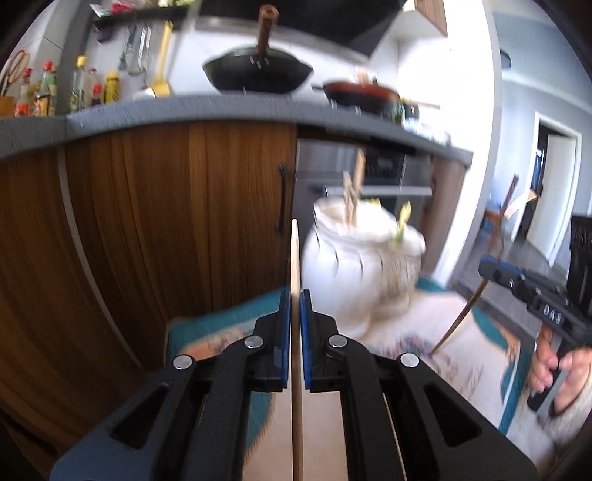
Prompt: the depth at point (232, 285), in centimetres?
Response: 52.2

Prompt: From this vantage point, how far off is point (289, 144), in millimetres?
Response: 432

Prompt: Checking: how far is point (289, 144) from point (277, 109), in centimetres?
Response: 8.6

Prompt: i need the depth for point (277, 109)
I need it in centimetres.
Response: 35.9

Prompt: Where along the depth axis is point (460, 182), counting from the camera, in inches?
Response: 36.0

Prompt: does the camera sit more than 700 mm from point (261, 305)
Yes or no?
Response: No

